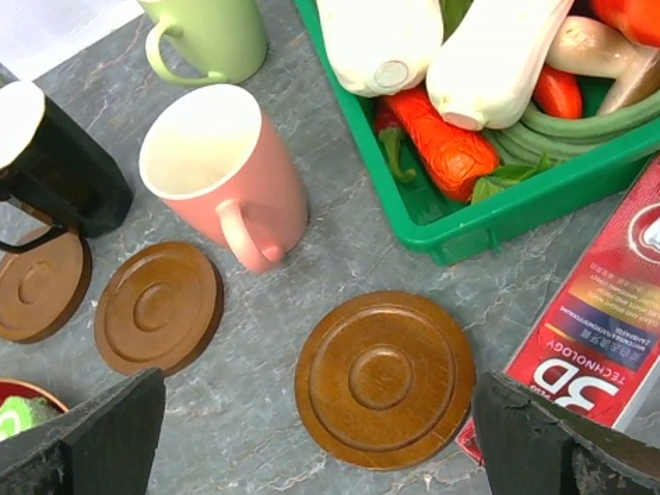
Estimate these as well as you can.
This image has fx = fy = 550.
[request] For someone standing across from the camera and looking straight back at it, is the black mug at <23, 150> to the left or right of the pale green mug at <211, 20>?
[reply] right
[request] Treating the image as a 2D array with row 0 at the bottom, is the pink mug at <216, 160> in a higher-numbered row than the pale green mug at <211, 20>?
[reply] no
[request] Sweeping your gaze up the frame from its lower edge, which would you notice first, the pink mug at <216, 160> or the pale green mug at <211, 20>?
[reply] the pink mug
[request] Moving the black mug at <23, 150> which way, left or right, would make it less off-centre in the picture?
[reply] right
